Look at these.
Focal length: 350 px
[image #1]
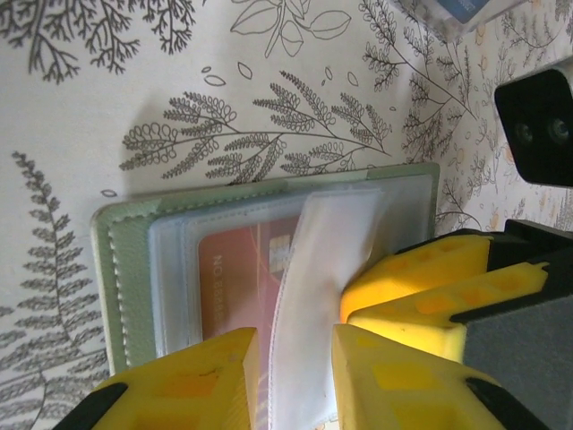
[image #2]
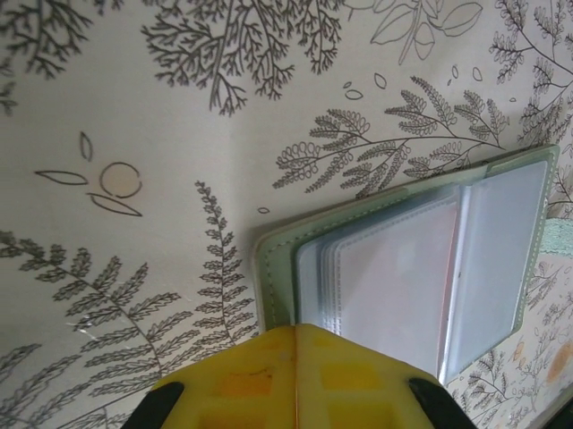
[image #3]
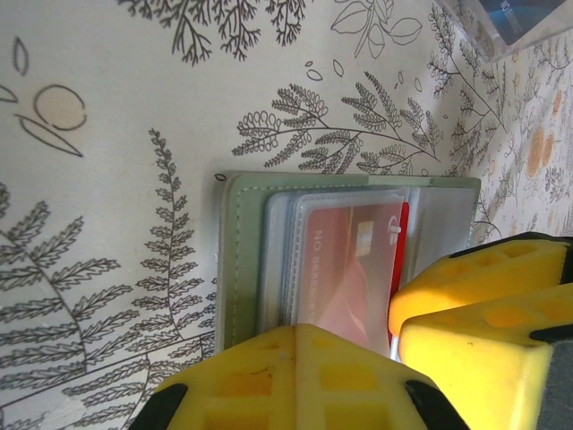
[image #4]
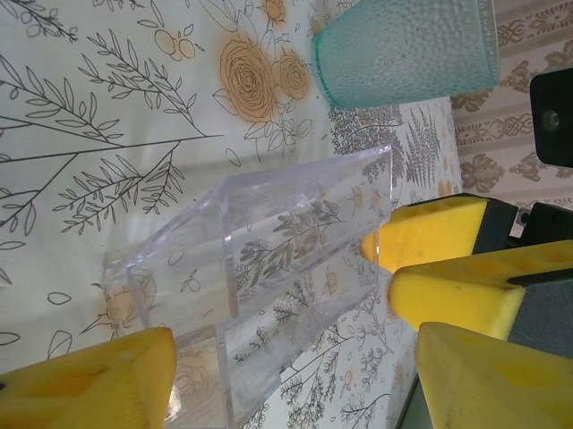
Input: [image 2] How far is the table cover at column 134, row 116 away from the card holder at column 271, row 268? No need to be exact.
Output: around 5 centimeters
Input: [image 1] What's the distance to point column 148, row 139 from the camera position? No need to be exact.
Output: around 8 centimeters
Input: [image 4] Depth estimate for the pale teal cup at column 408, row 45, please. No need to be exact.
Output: around 18 centimeters
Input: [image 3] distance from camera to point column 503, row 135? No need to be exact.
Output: around 21 centimeters
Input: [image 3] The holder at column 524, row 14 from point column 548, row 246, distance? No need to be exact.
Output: around 10 centimeters
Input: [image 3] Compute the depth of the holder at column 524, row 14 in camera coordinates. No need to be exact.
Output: around 15 centimeters
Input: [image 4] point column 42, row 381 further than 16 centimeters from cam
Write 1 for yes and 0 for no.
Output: 0
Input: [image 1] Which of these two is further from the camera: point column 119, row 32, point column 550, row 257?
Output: point column 550, row 257
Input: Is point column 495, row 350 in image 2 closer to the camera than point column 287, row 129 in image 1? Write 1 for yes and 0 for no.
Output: 0
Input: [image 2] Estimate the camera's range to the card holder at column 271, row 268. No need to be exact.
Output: around 9 centimeters
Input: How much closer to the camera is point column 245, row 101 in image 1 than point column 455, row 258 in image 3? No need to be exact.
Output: 4 centimeters
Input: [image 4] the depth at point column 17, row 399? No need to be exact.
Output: around 6 centimeters
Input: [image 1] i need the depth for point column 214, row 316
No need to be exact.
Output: around 10 centimeters
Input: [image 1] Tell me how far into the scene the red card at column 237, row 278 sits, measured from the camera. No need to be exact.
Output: around 10 centimeters
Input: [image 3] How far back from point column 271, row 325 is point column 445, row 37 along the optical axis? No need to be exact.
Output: around 5 centimeters
